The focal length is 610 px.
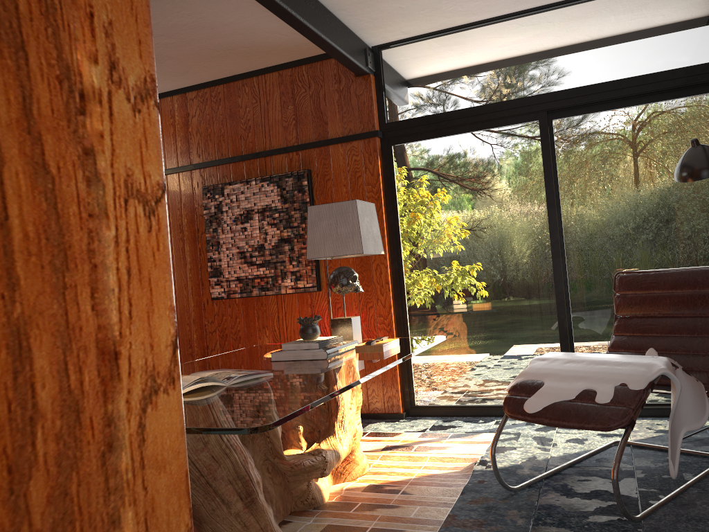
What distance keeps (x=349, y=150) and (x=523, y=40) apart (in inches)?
52.4

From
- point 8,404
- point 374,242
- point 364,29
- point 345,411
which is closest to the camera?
point 8,404

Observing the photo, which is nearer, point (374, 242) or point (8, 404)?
point (8, 404)

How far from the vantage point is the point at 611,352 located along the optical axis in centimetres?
322

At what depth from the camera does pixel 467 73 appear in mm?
4049

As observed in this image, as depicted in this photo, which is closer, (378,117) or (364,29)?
(364,29)

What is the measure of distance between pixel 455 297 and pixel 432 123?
1176 millimetres

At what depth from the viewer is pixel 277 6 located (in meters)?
3.08

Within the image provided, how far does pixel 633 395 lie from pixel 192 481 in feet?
5.27

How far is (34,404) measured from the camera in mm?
322

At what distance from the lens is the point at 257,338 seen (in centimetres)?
458

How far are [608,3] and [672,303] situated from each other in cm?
189

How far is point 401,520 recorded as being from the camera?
2432 millimetres

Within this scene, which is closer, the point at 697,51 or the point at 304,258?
the point at 697,51

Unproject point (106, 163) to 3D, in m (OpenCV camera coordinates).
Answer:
(-0.16, -0.06, 0.39)

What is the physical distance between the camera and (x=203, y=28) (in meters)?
3.75

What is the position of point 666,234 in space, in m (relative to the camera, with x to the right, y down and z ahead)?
(1.86, -0.19, 3.66)

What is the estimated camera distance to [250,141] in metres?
4.58

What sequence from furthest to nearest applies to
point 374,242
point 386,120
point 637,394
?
1. point 386,120
2. point 374,242
3. point 637,394

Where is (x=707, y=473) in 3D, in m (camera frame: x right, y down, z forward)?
(1.51, 0.88, 2.62)

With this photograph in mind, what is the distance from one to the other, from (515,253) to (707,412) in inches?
63.8

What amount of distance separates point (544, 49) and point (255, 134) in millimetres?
2088

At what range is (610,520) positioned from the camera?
7.44ft
